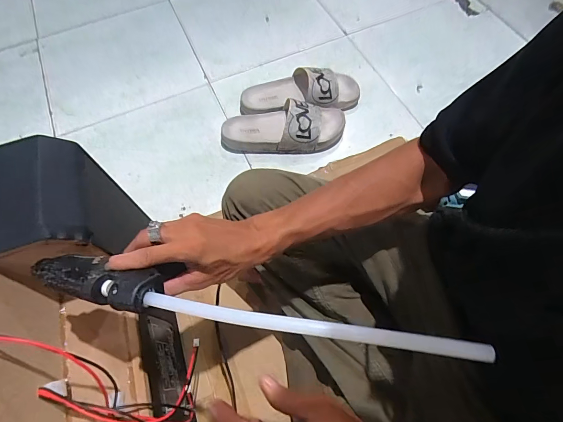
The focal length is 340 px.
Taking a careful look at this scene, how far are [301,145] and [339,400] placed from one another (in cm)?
51.1

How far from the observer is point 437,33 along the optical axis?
982 mm

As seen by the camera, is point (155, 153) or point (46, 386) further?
point (155, 153)

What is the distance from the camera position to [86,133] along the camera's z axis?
2.860 feet

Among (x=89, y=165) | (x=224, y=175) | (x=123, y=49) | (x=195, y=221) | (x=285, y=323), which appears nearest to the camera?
(x=285, y=323)

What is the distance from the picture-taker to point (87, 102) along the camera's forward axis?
91.8 cm

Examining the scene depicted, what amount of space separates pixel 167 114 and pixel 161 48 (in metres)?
0.26

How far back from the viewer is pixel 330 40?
976mm

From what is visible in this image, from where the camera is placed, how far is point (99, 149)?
825 mm

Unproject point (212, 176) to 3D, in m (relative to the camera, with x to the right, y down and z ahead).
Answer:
(-0.158, -0.078, 0.770)

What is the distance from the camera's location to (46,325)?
0.40m

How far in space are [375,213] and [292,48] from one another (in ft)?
2.44

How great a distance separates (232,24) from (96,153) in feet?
1.83

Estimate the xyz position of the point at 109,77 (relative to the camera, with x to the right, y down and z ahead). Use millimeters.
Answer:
(-465, -361, 928)

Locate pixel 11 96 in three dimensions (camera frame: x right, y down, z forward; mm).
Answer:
(-738, -313, 936)

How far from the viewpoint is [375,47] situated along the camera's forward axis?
0.94 metres

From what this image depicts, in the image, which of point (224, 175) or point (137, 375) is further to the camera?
point (224, 175)

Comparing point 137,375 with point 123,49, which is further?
point 123,49

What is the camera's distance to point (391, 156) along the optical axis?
0.38m

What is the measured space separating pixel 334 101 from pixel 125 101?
0.54m

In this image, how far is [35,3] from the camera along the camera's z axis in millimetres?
1102

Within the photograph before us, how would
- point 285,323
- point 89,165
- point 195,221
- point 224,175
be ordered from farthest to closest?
point 224,175 → point 89,165 → point 195,221 → point 285,323

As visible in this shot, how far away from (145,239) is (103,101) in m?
0.74
